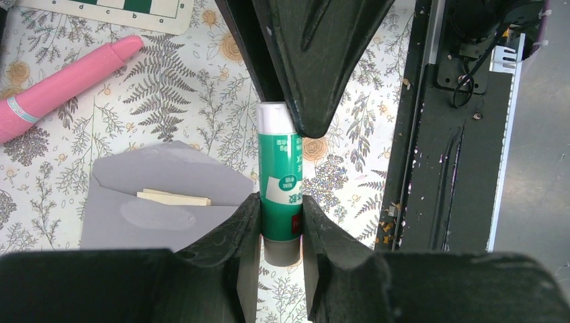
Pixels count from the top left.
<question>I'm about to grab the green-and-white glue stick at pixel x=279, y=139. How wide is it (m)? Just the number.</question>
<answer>0.018</answer>
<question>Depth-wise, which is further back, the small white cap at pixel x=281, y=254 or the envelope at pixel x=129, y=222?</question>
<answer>envelope</answer>
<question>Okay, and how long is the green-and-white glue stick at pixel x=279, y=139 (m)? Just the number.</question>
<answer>0.073</answer>
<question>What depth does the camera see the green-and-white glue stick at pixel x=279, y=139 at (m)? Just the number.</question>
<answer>0.116</answer>
